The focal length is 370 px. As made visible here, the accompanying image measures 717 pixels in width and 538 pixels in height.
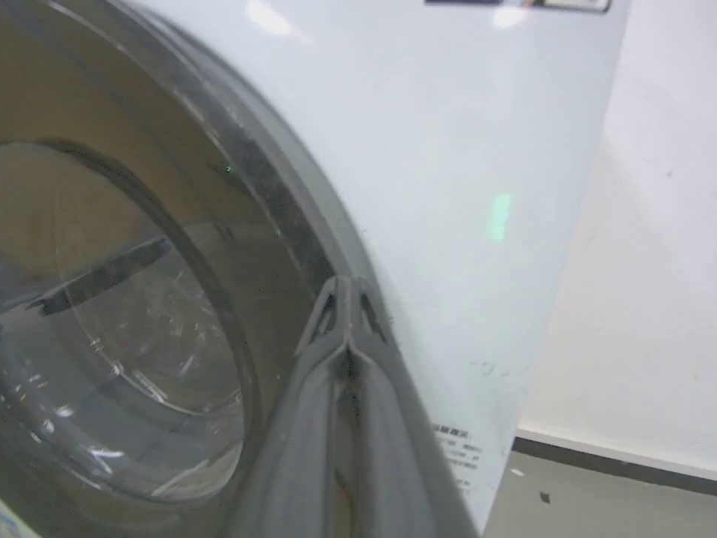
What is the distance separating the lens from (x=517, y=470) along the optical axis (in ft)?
2.490

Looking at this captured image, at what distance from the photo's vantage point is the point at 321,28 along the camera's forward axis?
0.148 metres

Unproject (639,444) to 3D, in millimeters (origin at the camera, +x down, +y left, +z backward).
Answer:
(363, -580, -763)

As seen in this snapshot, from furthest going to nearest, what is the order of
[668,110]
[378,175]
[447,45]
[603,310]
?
1. [603,310]
2. [668,110]
3. [378,175]
4. [447,45]

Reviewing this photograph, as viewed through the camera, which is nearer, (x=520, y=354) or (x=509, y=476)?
(x=520, y=354)

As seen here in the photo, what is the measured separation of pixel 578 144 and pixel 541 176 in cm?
1.7

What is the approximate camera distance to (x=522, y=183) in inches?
5.97

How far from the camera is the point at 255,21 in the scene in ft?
0.503

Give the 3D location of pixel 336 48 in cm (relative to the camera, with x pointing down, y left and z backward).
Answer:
(-9.1, 0.9, -15.0)

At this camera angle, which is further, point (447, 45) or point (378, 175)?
point (378, 175)

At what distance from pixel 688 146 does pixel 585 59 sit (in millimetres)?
606

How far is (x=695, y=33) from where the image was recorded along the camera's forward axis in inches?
19.16

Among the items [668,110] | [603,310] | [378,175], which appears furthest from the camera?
[603,310]

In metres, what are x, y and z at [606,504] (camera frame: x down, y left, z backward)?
(0.451, -0.475, -0.706)

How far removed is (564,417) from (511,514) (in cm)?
22.6

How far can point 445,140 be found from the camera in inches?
6.00

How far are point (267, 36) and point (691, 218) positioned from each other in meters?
0.727

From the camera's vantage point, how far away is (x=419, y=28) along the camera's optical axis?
141mm

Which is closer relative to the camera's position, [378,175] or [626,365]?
[378,175]

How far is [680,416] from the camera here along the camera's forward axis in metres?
0.727

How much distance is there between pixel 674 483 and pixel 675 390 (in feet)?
0.719

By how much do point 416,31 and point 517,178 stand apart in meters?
0.070

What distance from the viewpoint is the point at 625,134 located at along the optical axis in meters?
0.565
